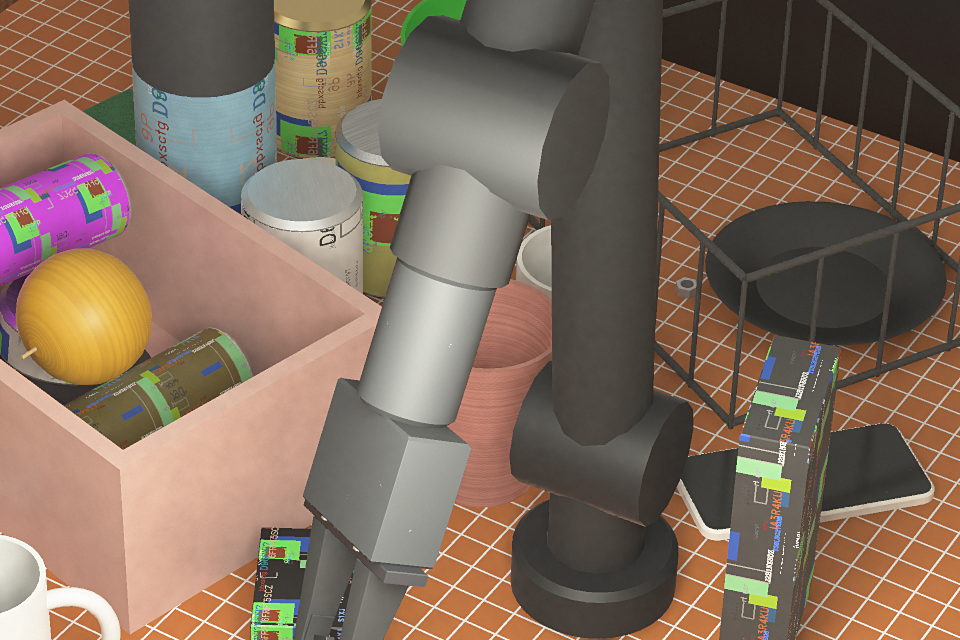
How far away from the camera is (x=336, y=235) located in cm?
181.4

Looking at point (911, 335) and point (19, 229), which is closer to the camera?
point (19, 229)

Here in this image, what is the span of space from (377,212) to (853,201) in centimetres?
34.6

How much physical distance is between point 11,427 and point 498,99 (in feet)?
1.633

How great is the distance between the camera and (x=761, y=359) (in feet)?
6.193

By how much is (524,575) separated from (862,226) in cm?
42.9

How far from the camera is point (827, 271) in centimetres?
195.6

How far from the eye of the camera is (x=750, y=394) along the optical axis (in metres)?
1.860

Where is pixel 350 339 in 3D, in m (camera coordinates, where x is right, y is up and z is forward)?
(-0.073, -0.011, 1.698)

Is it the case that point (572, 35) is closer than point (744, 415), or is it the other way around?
point (572, 35)

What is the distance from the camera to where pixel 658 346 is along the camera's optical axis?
74.25 inches

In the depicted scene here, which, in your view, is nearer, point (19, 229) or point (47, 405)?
point (47, 405)

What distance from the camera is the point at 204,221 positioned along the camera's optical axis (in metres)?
1.801

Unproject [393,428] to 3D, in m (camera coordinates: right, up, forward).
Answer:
(-0.038, -0.048, 1.328)

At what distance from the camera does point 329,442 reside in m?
1.375

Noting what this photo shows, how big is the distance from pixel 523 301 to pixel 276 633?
25.3 centimetres

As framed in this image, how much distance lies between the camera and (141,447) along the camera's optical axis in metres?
1.619
